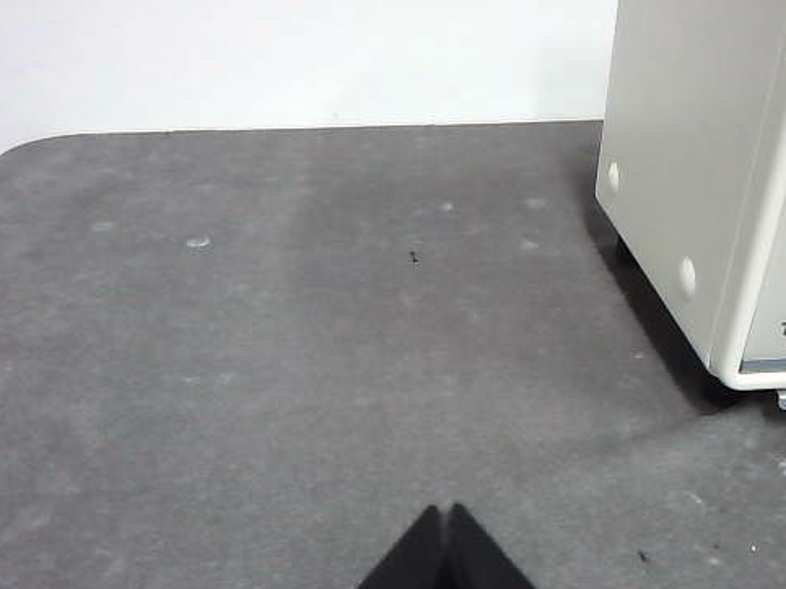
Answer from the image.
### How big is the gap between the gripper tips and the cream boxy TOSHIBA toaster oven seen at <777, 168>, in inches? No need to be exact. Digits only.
8

